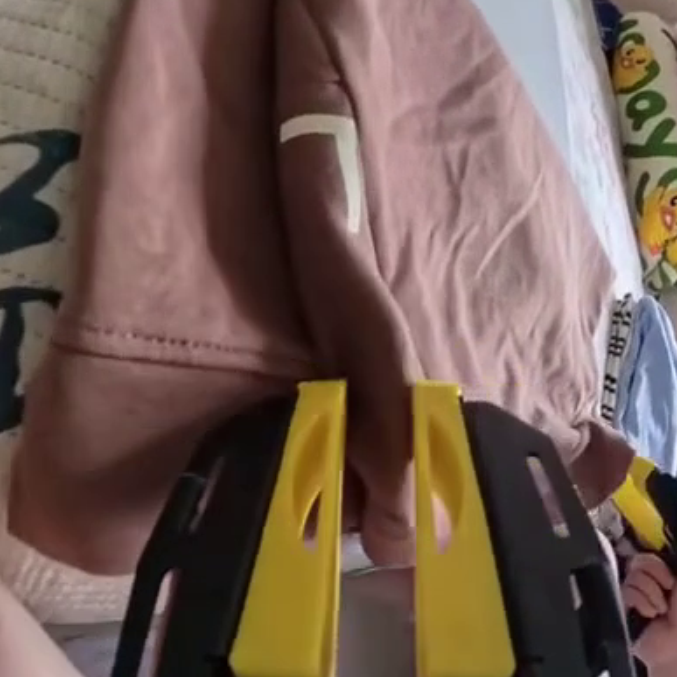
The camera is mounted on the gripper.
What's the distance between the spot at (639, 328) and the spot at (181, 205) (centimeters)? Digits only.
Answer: 91.6
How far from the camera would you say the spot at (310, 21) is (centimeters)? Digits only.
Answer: 17.6
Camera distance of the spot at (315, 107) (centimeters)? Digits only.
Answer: 17.2
